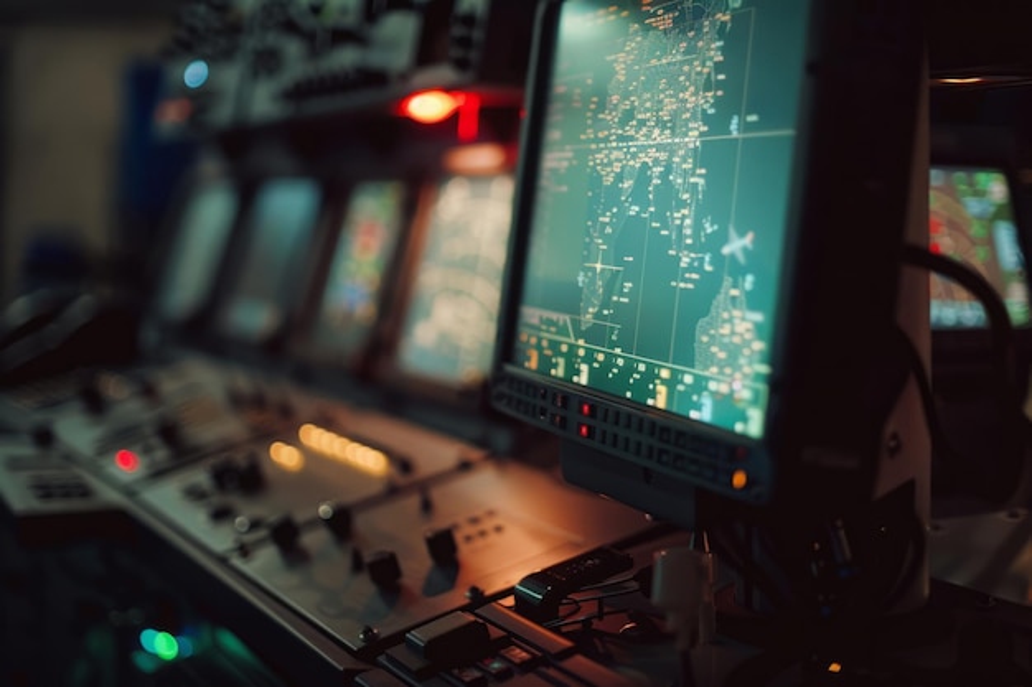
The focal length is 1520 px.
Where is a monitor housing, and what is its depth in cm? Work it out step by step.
Position in the image: (267, 262)
Edge pixels: (239, 346), (299, 175)
Span in the image = √((299 − 239)² + (346 − 175)²) = 181 px
Real span ≈ 19.9 cm
Depth = focal length × real span / span in the image = 1520 × 19.9 / 181 = 167.1 cm
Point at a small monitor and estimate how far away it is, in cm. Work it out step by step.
Position in the image: (457, 282)
Edge pixels: (436, 384), (478, 177)
Span in the image = √((478 − 436)² + (384 − 177)²) = 211 px
Real span ≈ 19.1 cm
Depth = focal length × real span / span in the image = 1520 × 19.1 / 211 = 137.6 cm
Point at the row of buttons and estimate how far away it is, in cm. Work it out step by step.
Position in the image: (632, 434)
Edge pixels: (497, 394), (754, 486)
Span in the image = √((754 − 497)² + (486 − 394)²) = 273 px
Real span ≈ 16.1 cm
Depth = focal length × real span / span in the image = 1520 × 16.1 / 273 = 89.6 cm
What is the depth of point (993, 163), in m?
1.114
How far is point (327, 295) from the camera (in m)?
1.566
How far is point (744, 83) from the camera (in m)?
0.864
